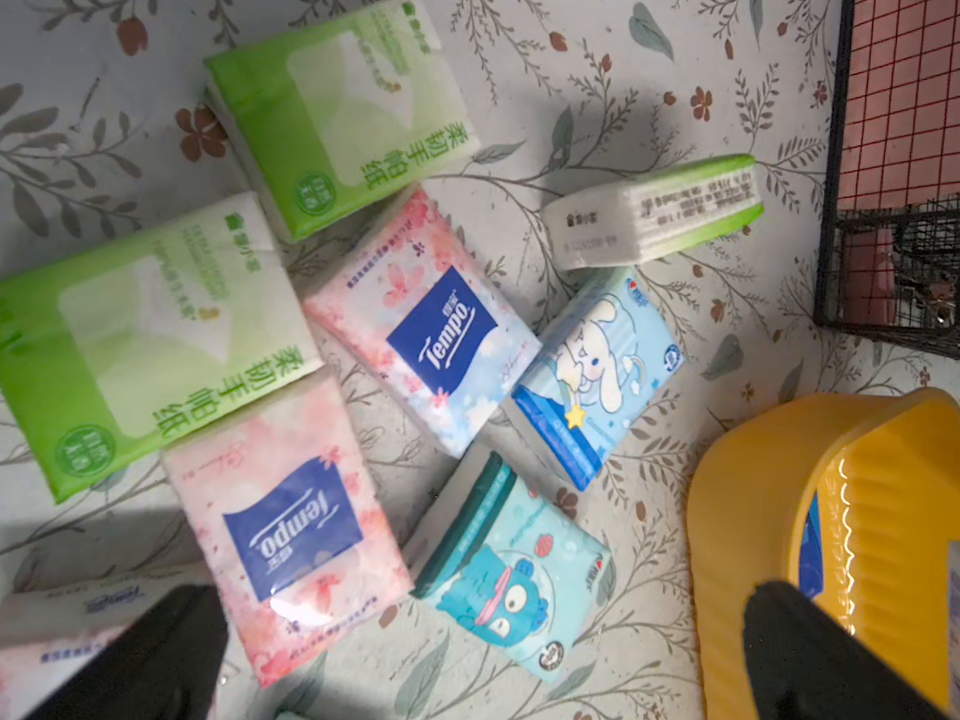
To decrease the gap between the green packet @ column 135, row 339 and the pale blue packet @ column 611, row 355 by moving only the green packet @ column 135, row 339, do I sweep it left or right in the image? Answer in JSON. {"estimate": "right"}
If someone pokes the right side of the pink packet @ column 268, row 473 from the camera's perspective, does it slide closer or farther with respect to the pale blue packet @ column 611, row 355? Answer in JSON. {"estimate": "farther"}
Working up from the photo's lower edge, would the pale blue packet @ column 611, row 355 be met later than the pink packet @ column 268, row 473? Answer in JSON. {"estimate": "yes"}
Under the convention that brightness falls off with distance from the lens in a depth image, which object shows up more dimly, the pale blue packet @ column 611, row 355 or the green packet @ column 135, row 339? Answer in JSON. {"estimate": "the pale blue packet"}
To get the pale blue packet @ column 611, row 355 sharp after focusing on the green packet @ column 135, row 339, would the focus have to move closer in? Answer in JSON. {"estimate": "no"}
